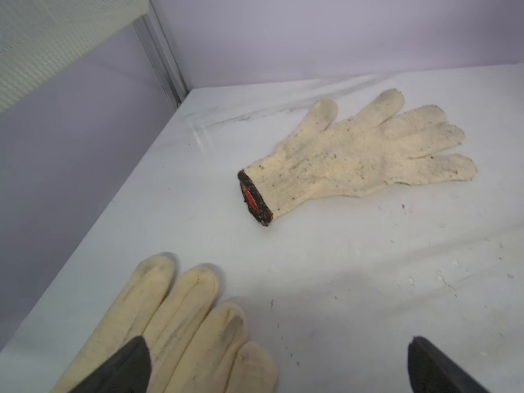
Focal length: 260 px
Query: Which direction and how far sideways to align the fingertips with the glove at pixel (184, 322)?
Result: Left: 0.067m
Query: Along the gripper's pointing direction, how far is the fingertip plane from the glove at pixel (184, 322)?
Result: 0.062m
